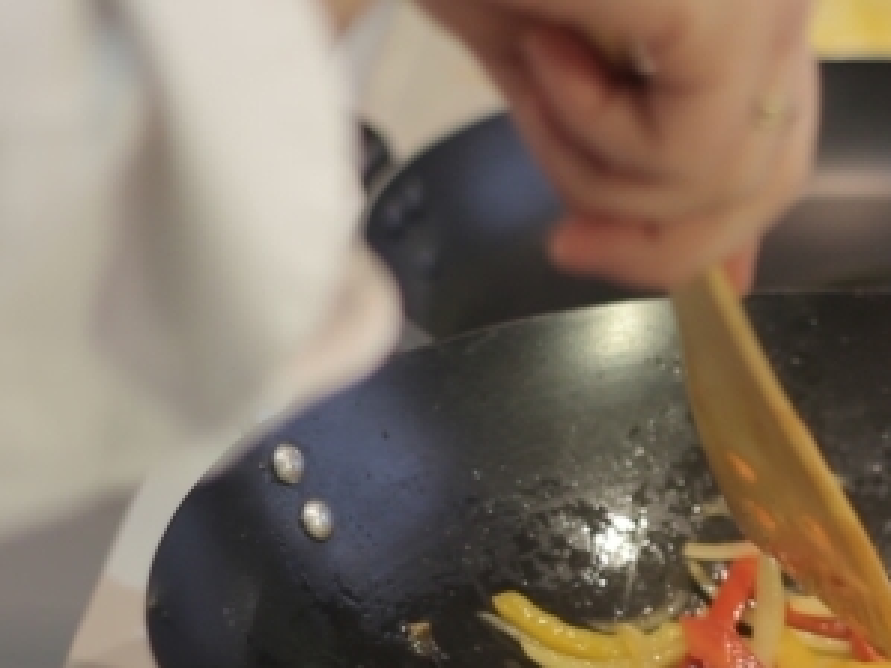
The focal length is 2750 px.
The wooden spatula seen at (782, 472) appears at a camera distance of 60.4 centimetres.
Judging by eye, the sliced yellow bell pepper seen at (579, 636) is 65.2 centimetres from the camera.
